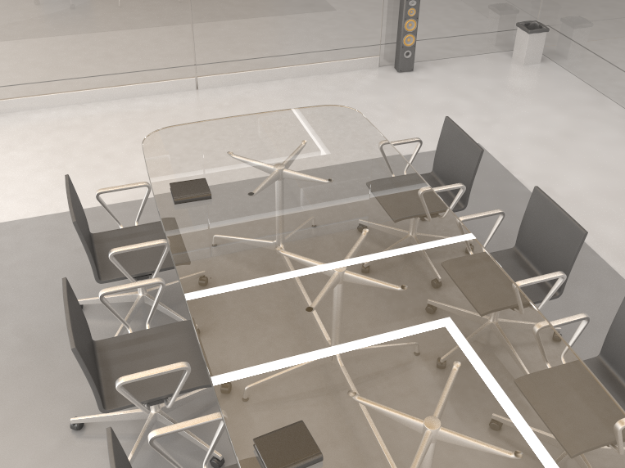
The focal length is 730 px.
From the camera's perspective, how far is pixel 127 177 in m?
5.12

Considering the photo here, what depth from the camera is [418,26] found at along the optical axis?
666 centimetres

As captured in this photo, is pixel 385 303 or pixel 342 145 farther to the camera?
pixel 342 145

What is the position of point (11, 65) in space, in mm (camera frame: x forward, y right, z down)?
(5676, -2311, -1304)

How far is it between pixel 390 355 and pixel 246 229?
3.32 feet

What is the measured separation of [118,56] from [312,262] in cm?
347

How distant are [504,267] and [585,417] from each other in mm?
1244

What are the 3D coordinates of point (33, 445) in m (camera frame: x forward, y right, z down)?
(3.31, -1.23, 0.94)

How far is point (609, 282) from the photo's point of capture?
426 cm

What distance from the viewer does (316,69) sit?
258 inches

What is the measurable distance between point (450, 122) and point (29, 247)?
103 inches

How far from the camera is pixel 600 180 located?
520 cm

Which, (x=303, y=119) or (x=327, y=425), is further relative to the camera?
(x=303, y=119)

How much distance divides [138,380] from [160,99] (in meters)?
3.56

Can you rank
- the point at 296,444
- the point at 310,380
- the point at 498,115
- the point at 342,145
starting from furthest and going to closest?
the point at 498,115 → the point at 342,145 → the point at 310,380 → the point at 296,444

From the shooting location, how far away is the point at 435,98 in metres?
6.24

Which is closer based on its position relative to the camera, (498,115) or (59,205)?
(59,205)

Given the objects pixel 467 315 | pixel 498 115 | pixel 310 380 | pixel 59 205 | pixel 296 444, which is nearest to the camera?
pixel 296 444

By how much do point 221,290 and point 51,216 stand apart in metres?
2.13

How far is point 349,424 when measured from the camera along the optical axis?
252 centimetres

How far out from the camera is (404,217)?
352 centimetres

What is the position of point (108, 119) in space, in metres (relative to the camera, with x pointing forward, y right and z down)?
(5.81, -1.61, -0.91)

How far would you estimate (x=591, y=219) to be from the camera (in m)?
4.79
